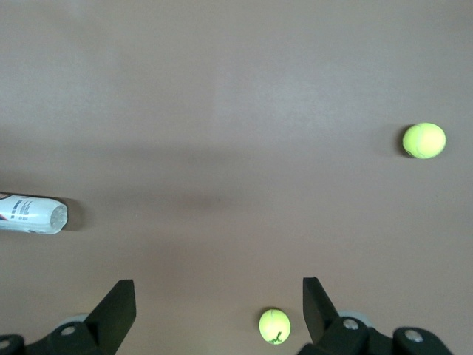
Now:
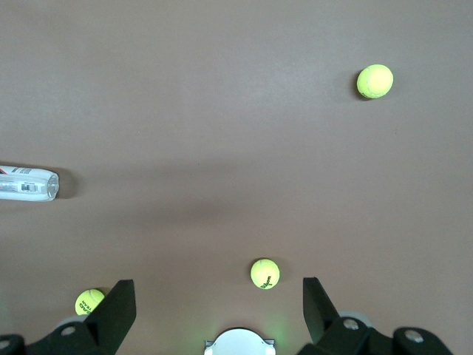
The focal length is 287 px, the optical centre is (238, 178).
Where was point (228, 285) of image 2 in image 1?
[232, 330]
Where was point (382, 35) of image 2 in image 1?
[437, 91]
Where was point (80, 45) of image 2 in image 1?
[111, 59]
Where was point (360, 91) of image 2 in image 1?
[406, 148]
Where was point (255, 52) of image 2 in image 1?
[297, 90]
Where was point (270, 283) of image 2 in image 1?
[279, 339]
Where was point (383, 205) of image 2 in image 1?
[412, 270]
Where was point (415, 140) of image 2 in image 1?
[457, 206]
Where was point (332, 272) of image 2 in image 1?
hidden
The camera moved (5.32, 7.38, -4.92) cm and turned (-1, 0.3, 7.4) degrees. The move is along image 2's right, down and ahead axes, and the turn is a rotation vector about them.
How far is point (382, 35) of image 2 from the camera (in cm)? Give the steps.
Match in image 1: (437, 91)
Lens distortion: small
Corrected for the turn = (437, 91) rotated by (1, -0.3, -7.4) degrees = (423, 61)
Parallax in x = 423 - 382 = 41 px
Pixels from centre = 423 - 238 = 185 px
Depth = (focal length * move right - pixels from centre * move ahead) / parallax = (287 * 5.32 - 185 * (-4.92)) / 41 = (1526.84 - (-910.2)) / 41 = 2437.04 / 41 = 59.4 cm
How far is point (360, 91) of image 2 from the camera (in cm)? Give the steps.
Match in image 1: (406, 148)
Lens distortion: small
Corrected for the turn = (406, 148) rotated by (1, -0.3, -7.4) degrees = (399, 122)
Parallax in x = 399 - 360 = 39 px
Pixels from centre = 399 - 238 = 161 px
Depth = (focal length * move right - pixels from centre * move ahead) / parallax = (287 * 5.32 - 161 * (-4.92)) / 39 = (1526.84 - (-792.12)) / 39 = 2318.96 / 39 = 59.5 cm
